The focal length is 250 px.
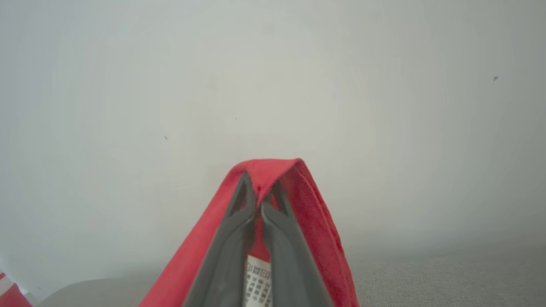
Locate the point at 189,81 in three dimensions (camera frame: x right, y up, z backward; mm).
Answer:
(-159, 136, -477)

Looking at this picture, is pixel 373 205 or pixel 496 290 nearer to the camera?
pixel 496 290

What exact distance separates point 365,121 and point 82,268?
921 millimetres

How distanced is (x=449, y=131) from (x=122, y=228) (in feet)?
2.484

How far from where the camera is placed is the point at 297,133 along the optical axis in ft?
1.479

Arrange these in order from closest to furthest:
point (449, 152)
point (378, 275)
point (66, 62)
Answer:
point (378, 275) → point (449, 152) → point (66, 62)

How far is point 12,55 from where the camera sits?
1.883 ft

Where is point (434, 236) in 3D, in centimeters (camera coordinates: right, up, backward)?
(29.6, -15.2, -43.9)

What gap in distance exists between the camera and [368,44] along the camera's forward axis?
0.390m

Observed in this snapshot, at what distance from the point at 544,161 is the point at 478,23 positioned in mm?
235

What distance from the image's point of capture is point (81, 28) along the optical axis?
506 mm

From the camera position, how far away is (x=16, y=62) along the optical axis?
576mm

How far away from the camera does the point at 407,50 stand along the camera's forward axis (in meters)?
0.379

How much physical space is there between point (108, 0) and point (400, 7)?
0.516 m

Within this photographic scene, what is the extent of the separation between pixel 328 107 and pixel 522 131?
29.2cm

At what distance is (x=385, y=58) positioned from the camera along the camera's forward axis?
38.9 cm

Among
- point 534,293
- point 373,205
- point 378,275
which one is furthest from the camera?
point 373,205

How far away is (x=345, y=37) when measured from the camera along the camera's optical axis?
395 millimetres

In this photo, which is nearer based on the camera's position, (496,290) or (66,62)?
(496,290)

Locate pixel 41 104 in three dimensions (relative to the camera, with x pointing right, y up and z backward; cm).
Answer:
(-57.0, 12.3, -58.8)

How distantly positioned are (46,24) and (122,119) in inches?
10.38

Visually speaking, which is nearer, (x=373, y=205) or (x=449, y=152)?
(x=449, y=152)

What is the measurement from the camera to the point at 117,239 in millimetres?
647
